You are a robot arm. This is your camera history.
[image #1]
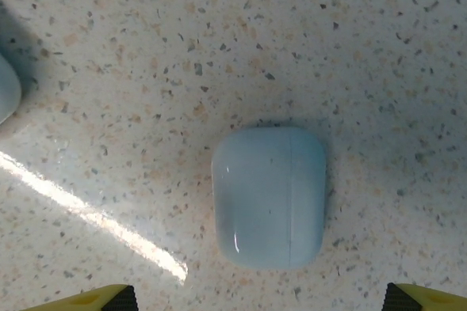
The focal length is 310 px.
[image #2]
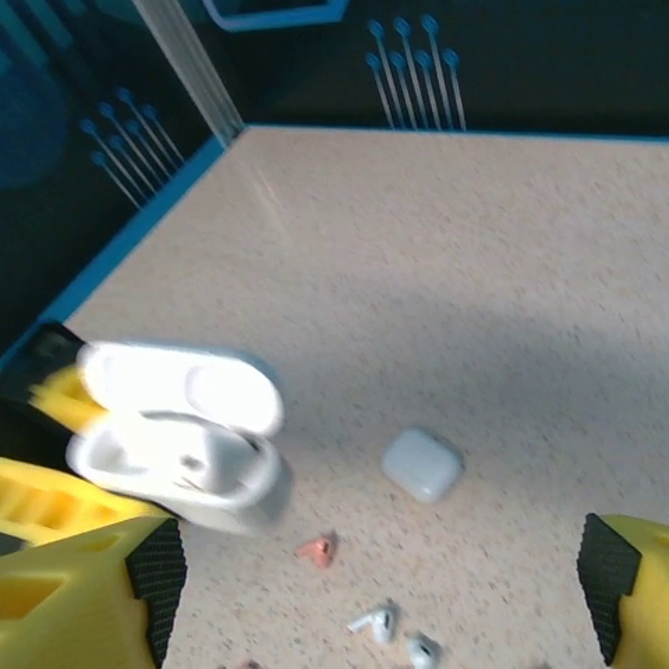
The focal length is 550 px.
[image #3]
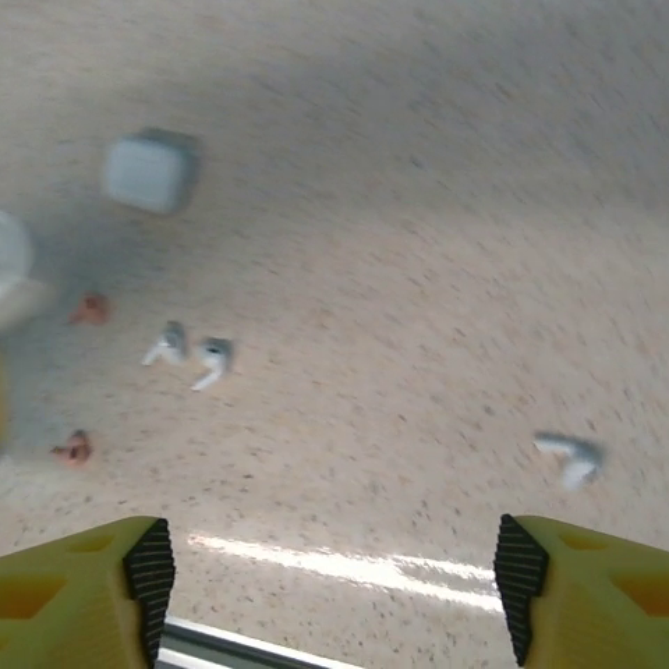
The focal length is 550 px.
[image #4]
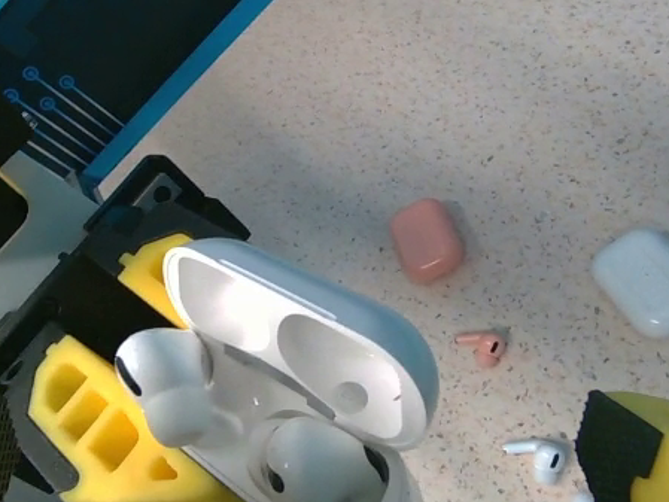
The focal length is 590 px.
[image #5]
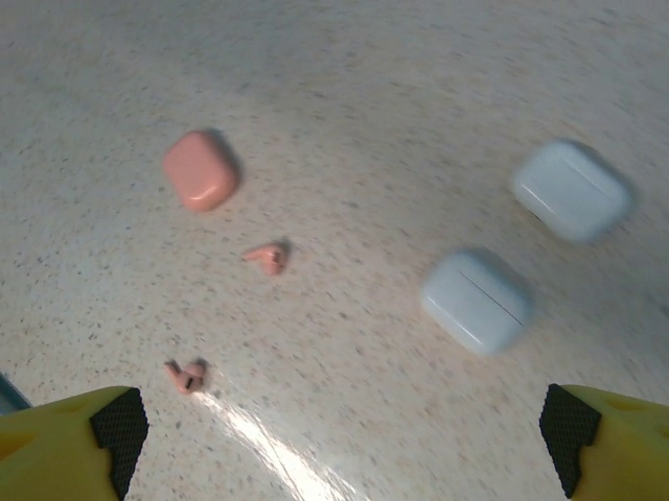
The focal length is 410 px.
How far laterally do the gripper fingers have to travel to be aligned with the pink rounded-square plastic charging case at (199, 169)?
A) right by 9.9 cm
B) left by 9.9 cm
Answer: B
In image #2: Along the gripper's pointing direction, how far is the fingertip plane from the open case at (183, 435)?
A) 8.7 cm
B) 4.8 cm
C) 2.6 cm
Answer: B
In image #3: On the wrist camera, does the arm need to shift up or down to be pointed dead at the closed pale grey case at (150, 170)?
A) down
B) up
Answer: B
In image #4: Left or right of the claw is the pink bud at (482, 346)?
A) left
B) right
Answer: B
